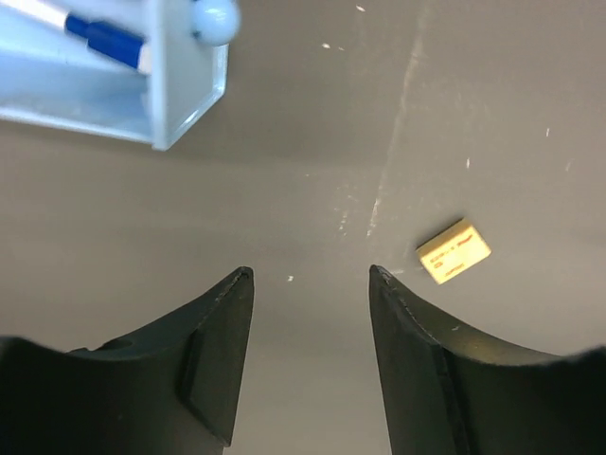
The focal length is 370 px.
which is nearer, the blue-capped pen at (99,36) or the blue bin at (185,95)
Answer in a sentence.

Between the blue bin at (185,95) and the blue-capped pen at (99,36), the nearer to the camera turns out to be the blue bin.

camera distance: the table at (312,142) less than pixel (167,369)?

nope

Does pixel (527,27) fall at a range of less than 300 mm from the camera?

yep

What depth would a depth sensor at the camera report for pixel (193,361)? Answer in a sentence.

The depth of pixel (193,361) is 79 mm.

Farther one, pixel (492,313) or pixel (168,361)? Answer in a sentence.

From the camera's viewpoint, the farther of pixel (492,313) and pixel (168,361) is pixel (492,313).

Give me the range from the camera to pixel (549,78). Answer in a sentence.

The distance between the lens and pixel (549,78) is 173 mm.

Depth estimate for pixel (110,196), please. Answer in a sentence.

From the viewpoint of this photo, pixel (110,196) is 209 mm away.

